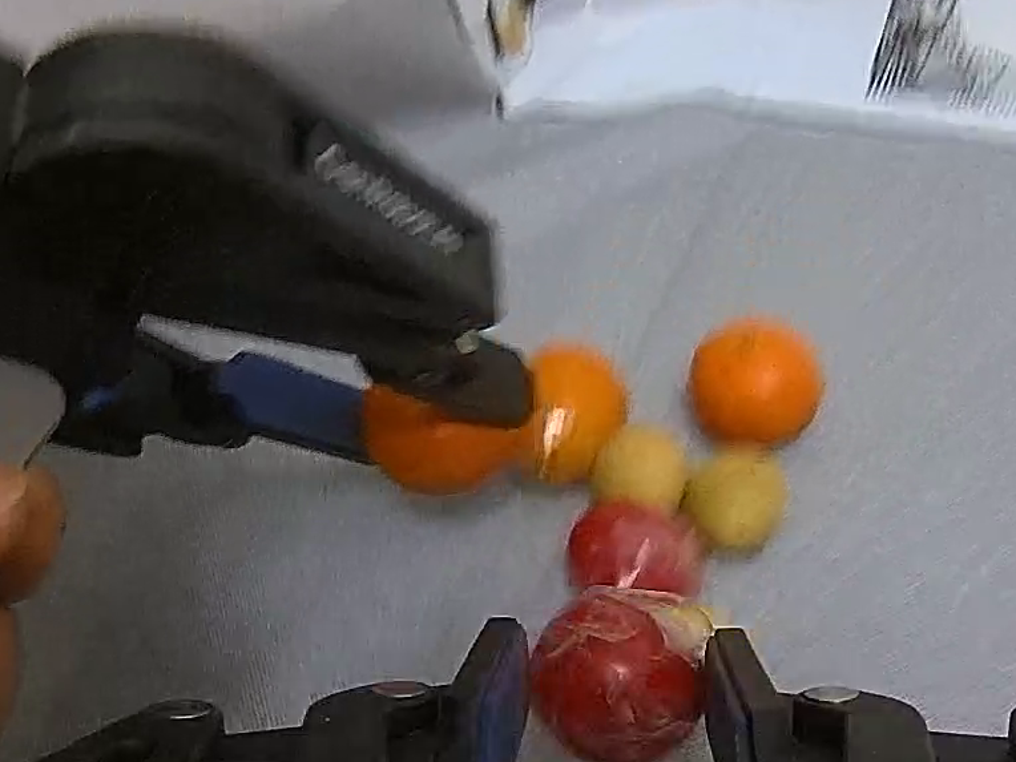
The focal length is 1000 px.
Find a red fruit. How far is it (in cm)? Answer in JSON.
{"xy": [616, 696], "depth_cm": 13.0}
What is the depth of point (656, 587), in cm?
23.6
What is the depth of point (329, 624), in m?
0.260
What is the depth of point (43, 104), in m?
0.101
